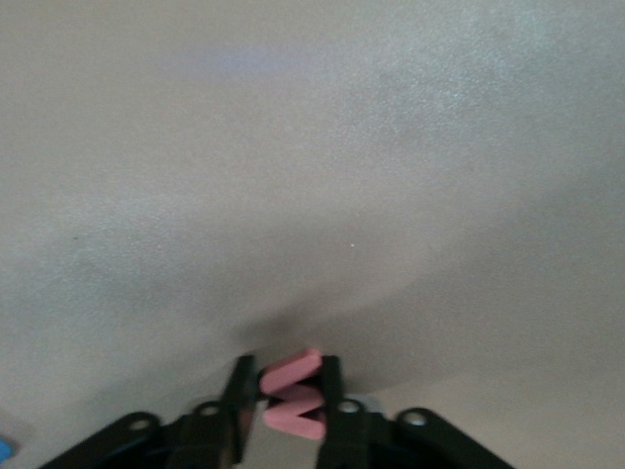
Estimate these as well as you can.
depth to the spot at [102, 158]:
0.15 meters.
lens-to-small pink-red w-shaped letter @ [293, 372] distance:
0.15 meters.
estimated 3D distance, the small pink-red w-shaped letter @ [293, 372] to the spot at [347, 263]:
0.05 meters.
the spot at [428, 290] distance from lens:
0.15 meters.
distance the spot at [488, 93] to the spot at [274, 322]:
0.12 meters.
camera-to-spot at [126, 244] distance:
0.15 meters.
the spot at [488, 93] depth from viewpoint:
0.14 meters.
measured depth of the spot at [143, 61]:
0.14 meters.
